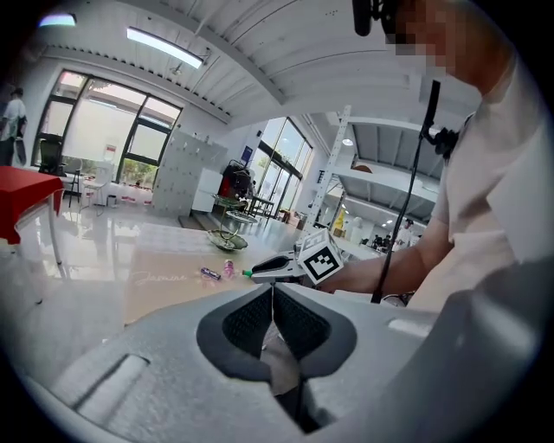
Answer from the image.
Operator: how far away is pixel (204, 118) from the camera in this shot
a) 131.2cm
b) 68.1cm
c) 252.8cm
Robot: c
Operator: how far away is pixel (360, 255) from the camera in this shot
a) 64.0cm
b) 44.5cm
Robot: a
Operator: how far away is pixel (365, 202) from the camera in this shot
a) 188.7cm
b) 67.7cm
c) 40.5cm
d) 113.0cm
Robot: d
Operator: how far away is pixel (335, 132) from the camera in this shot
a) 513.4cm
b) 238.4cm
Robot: a
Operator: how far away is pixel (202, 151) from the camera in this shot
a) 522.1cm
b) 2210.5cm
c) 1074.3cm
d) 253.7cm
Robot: d
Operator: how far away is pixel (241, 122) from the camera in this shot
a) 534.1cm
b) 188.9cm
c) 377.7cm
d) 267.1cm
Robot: d
